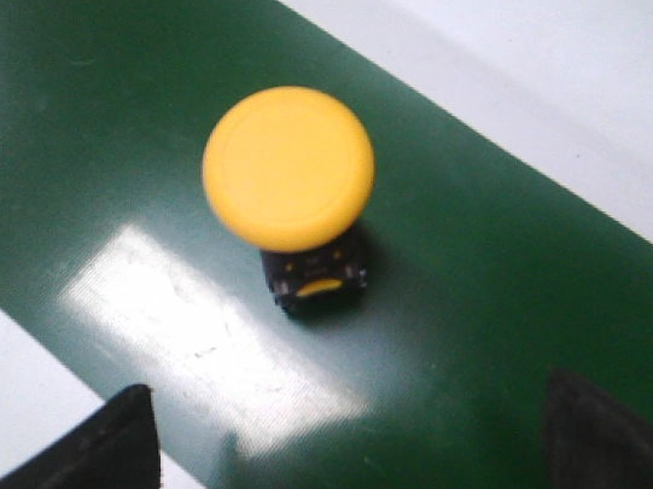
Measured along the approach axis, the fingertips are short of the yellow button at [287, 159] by 0.030 meters.
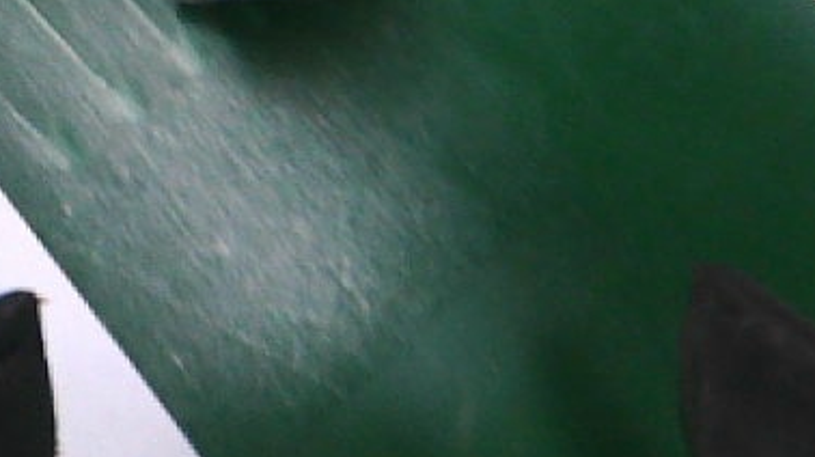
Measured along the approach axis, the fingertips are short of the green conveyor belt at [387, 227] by 0.077 meters.
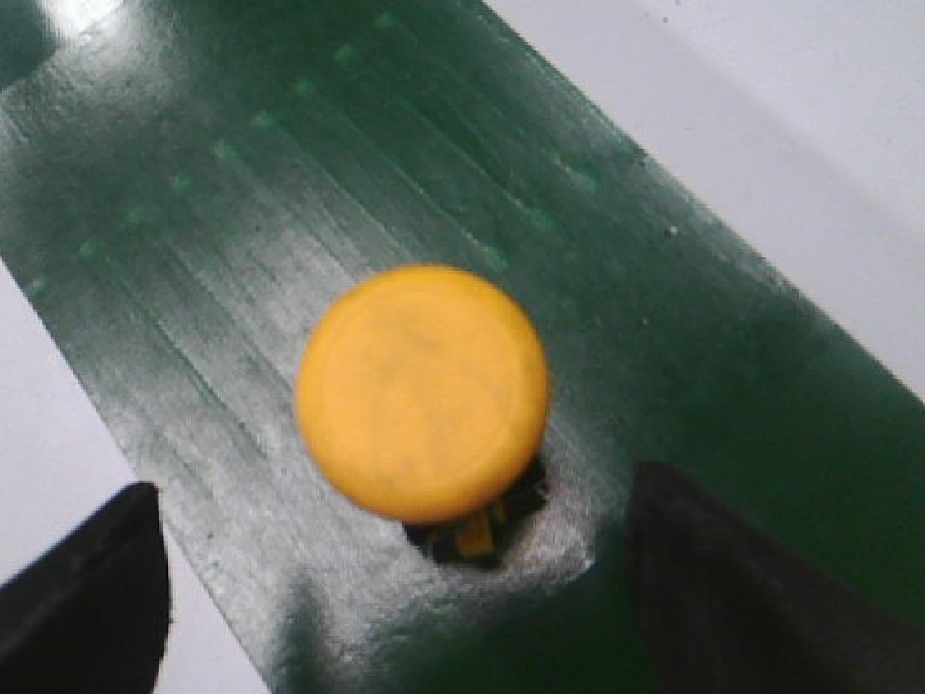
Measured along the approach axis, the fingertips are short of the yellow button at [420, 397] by 0.016 meters.
